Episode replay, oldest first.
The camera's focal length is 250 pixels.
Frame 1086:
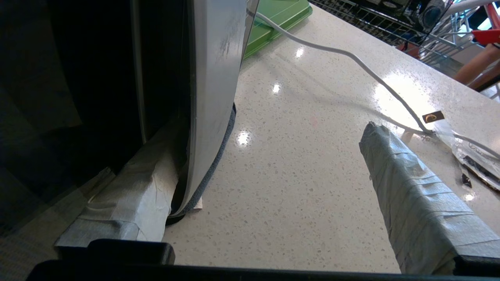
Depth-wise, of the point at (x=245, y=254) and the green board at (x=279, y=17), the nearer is the point at (x=245, y=254).
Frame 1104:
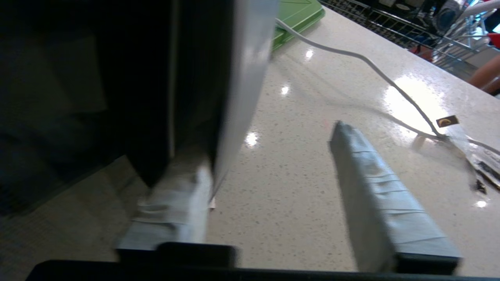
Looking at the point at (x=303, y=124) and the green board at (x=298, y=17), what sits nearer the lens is the point at (x=303, y=124).
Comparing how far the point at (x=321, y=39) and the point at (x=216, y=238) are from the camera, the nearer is the point at (x=216, y=238).
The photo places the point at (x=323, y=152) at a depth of 34.2 cm.
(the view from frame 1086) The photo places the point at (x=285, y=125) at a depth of 35.5 cm.
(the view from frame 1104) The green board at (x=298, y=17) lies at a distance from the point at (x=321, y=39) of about 6.2 cm.
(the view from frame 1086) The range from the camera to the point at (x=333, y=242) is 27.3 cm.
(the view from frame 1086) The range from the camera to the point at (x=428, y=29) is 84.5 cm.
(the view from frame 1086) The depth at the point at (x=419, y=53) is 90.2 cm.
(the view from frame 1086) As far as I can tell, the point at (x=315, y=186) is 30.8 cm from the camera.
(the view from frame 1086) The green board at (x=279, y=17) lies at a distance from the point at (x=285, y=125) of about 25.2 cm.
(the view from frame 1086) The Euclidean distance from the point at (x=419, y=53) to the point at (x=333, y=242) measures 92.1 cm.
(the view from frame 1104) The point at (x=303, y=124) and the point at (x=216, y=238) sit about 20.0 cm from each other.
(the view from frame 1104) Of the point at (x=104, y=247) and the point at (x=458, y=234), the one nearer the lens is the point at (x=104, y=247).
